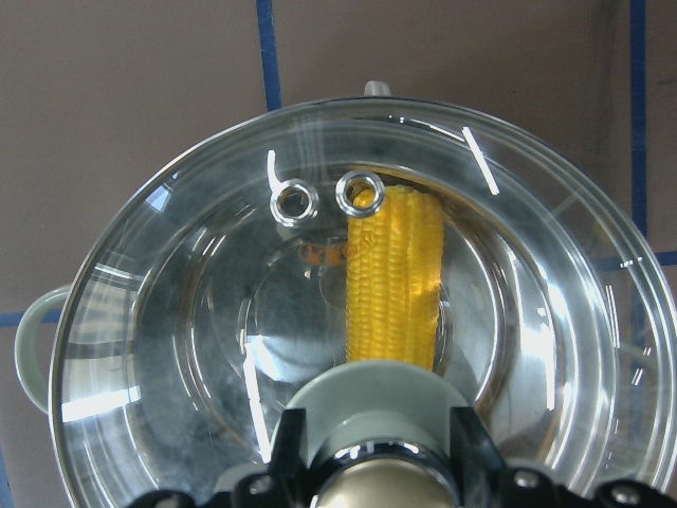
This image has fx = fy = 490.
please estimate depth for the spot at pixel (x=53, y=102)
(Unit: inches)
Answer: 12.9 in
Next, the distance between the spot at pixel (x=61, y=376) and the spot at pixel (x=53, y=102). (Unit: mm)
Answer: 219 mm
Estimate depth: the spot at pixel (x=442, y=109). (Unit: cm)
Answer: 20.3 cm
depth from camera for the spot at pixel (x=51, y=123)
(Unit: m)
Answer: 0.329 m
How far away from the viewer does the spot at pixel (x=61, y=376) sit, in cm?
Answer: 19.1 cm
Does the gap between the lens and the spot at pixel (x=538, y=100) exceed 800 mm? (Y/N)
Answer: N
